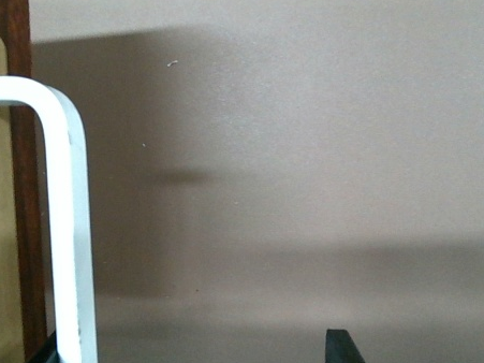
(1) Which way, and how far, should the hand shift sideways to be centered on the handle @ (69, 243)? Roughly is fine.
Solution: 4 cm left
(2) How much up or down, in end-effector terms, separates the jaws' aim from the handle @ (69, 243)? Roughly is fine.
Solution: 5 cm up
